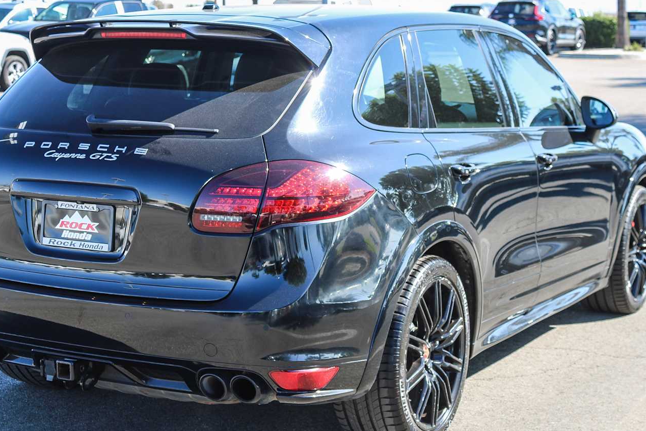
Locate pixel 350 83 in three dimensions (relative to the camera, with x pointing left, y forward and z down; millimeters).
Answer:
(-106, 3976, -503)

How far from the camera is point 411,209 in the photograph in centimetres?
396

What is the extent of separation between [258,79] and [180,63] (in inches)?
12.5

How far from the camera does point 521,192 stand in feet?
15.9

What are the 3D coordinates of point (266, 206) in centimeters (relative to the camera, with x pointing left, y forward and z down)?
(19, 354, -3)

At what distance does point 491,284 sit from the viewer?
468cm

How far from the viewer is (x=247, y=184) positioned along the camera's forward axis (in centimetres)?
355

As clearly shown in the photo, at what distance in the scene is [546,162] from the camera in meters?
5.09

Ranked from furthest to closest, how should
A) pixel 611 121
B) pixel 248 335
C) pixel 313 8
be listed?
1. pixel 611 121
2. pixel 313 8
3. pixel 248 335

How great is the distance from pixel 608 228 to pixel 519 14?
32500 mm

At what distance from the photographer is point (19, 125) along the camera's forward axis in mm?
3999

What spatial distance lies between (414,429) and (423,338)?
0.36m

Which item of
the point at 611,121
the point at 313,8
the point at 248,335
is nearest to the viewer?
the point at 248,335

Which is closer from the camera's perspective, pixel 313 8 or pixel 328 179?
pixel 328 179

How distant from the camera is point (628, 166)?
6053 mm

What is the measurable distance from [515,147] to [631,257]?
1.91 meters

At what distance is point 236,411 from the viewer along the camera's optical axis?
4.62m

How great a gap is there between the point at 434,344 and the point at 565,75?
25.0 meters

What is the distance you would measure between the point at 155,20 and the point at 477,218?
5.19 ft

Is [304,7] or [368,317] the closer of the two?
[368,317]

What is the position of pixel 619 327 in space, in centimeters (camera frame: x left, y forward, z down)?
(-175, 620, 66)

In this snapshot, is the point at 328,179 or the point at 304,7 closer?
the point at 328,179

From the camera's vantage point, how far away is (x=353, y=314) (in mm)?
3672
